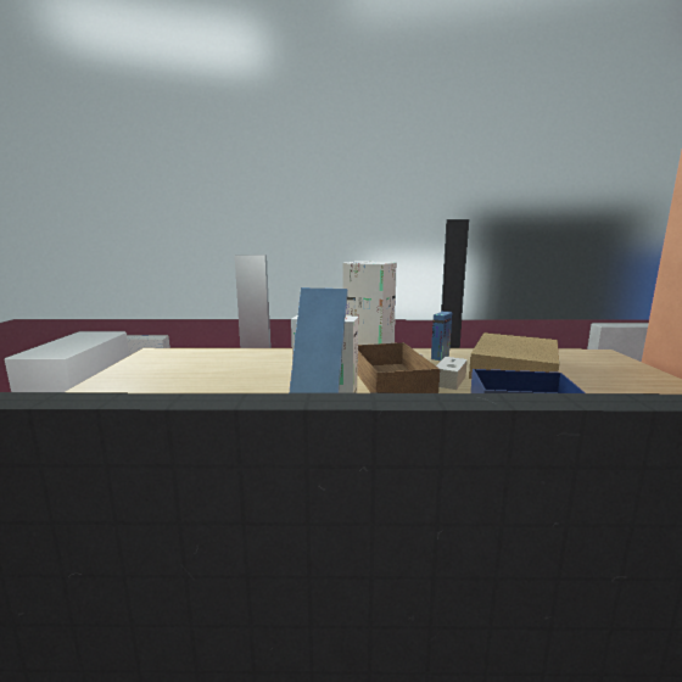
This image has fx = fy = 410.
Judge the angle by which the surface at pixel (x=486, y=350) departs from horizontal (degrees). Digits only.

2

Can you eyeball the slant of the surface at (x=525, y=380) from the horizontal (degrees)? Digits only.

90

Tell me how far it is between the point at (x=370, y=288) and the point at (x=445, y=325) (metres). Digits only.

0.175

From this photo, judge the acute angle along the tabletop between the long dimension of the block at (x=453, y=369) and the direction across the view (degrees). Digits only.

62

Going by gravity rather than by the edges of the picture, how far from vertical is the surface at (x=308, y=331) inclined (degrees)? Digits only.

25

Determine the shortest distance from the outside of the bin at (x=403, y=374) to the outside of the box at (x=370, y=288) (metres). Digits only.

0.011

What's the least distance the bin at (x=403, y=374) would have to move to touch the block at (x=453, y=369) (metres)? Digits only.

0.010

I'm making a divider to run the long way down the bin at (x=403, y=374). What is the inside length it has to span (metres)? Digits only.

0.167

